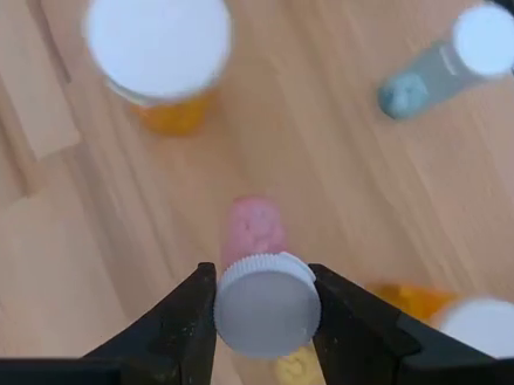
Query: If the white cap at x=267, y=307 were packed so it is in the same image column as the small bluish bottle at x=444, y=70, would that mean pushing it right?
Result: yes
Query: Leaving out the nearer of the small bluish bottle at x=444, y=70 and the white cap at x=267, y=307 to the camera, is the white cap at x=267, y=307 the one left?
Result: no
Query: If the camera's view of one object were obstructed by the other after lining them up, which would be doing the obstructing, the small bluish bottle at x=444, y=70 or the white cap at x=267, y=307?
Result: the white cap
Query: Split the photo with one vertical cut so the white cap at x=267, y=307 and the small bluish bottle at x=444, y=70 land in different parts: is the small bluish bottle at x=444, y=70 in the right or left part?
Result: right
